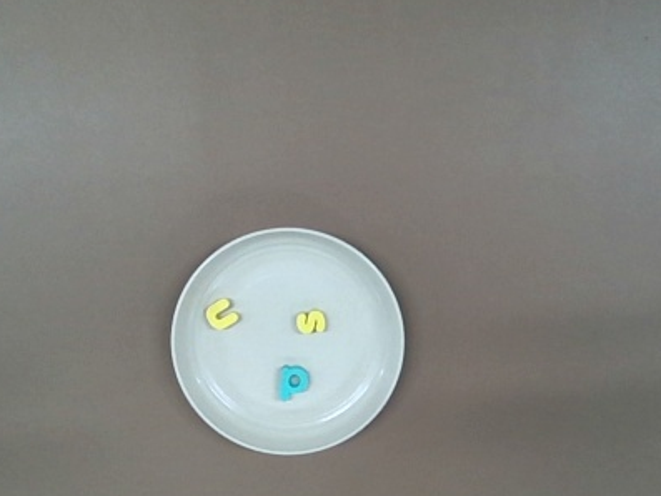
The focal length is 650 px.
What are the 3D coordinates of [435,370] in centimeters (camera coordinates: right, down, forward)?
(9.4, 11.0, 56.9)

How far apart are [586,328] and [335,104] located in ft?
0.969

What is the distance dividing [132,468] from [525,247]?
0.405 m

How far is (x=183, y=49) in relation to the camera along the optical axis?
0.545m

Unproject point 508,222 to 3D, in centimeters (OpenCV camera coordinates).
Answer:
(15.4, -2.2, 56.1)

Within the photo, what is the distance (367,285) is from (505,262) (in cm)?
12.3

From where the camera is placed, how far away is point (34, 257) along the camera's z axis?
557 millimetres

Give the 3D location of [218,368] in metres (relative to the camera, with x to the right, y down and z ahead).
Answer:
(-0.098, 0.106, 0.560)

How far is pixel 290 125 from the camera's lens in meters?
0.552

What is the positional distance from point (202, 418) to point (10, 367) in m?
0.176

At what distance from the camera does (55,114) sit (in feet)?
1.796

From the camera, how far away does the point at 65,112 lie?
547 mm

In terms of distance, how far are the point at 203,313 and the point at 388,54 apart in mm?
268

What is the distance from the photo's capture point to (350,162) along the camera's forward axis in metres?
0.555

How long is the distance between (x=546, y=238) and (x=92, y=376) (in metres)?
0.419

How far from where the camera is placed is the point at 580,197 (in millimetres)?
561

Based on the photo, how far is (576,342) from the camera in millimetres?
569

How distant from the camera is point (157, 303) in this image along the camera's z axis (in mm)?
561
